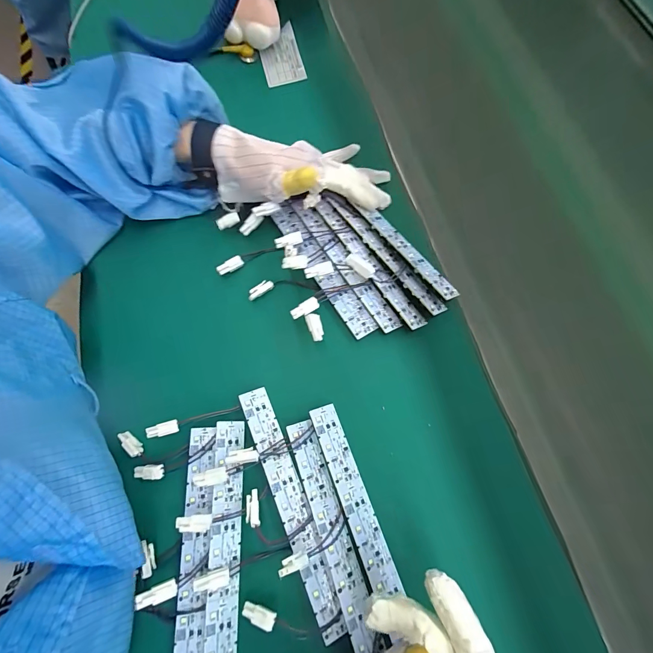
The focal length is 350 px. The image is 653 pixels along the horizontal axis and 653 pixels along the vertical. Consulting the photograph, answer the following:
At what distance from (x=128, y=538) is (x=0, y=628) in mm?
68

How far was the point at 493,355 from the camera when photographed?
51.3cm

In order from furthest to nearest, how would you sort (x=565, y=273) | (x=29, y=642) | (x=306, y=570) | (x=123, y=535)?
1. (x=565, y=273)
2. (x=306, y=570)
3. (x=123, y=535)
4. (x=29, y=642)

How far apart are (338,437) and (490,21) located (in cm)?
65.5

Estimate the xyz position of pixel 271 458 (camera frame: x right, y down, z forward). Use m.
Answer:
(-0.046, 0.110, 0.292)

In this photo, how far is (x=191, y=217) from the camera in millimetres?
380

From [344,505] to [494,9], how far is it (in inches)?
28.00

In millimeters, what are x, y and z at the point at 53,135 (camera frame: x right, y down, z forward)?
(-229, -160, 293)

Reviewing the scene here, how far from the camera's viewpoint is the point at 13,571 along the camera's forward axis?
0.195 meters

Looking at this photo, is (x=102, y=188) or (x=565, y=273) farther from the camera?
(x=565, y=273)

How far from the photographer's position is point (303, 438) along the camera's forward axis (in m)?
0.296

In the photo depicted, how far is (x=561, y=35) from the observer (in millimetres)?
512

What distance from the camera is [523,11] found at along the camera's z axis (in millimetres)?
523

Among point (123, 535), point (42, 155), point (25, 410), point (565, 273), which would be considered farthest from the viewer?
point (565, 273)

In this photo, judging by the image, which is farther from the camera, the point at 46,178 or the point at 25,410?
the point at 46,178

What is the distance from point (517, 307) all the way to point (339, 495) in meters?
0.378

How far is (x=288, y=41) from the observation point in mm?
470

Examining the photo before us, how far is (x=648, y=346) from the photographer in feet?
1.439

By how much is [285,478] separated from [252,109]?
17.74 inches

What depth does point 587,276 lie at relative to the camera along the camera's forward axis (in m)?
0.464

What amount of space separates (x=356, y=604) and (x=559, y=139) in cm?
54.0

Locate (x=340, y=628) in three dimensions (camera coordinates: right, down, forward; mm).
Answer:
(10, 221, 256)

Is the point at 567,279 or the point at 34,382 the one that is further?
the point at 567,279
